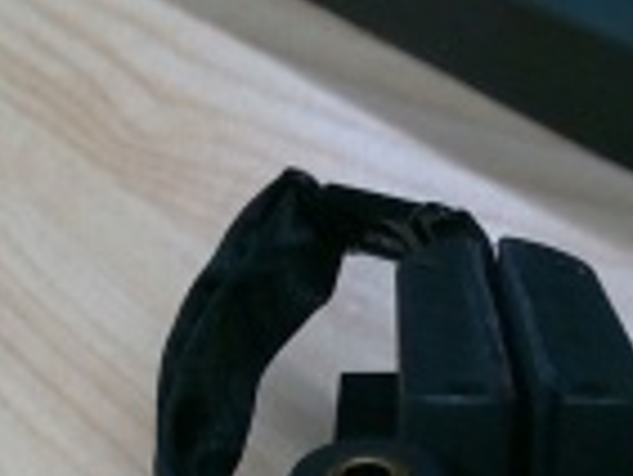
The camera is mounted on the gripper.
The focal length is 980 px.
[request] Depth estimate for point (478, 235), please. Reply in plain English.
[reply] About 11.8 cm.
[request] the depth at point (195, 74)? Reply in plain English.
[reply] It's roughly 19.1 cm from the lens.
[request] Need depth of point (599, 406) from the camera. Reply in plain English.
[reply] It's 7.6 cm away.
[request] Can you tell how far point (74, 312) is from the camera? Reply in plain English.
[reply] It's about 16.7 cm away.
